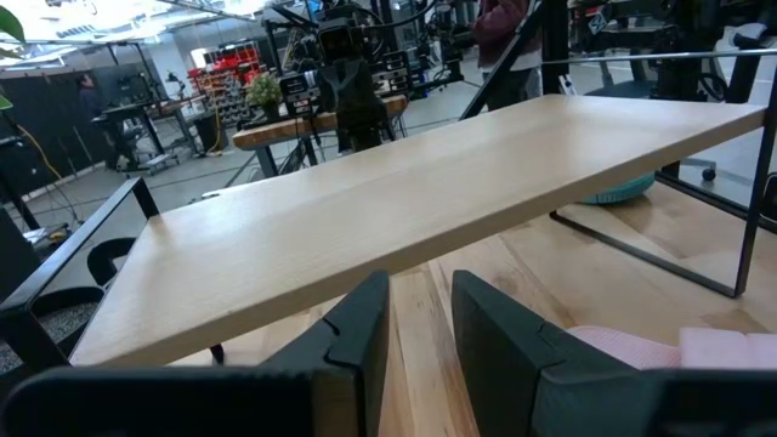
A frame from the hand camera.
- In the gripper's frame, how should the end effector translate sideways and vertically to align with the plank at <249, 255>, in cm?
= left by 8.2 and down by 2.8
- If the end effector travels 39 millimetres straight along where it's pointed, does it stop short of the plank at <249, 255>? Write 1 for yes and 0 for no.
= 1
